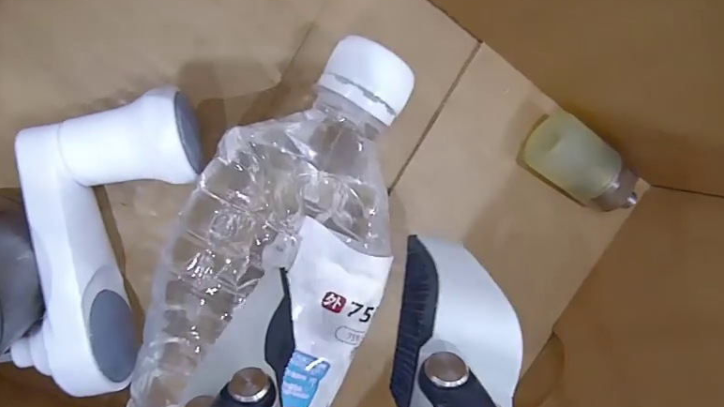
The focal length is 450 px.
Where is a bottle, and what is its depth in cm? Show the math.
Location: (294, 194)
Endpoints: (176, 222), (375, 305)
Apparent size = √((375 - 176)² + (305 - 222)²) = 216 px
Real size ≈ 7.5 cm
Depth = focal length × real size / apparent size = 450 × 7.5 / 216 = 15.6 cm
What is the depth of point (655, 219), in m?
0.205
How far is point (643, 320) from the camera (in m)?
0.189
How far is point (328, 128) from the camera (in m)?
0.150
